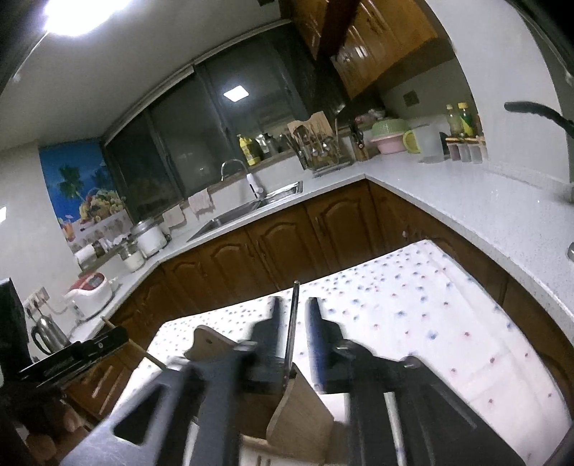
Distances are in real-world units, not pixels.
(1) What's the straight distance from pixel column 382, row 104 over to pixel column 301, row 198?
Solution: 1.19 metres.
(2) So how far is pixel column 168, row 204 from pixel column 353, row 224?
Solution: 1.72 metres.
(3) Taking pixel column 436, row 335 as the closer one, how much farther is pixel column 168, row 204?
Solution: 1.65 metres.
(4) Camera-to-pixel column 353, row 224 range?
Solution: 1.15 metres.
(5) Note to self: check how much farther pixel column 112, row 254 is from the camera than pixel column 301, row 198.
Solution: 0.28 metres.
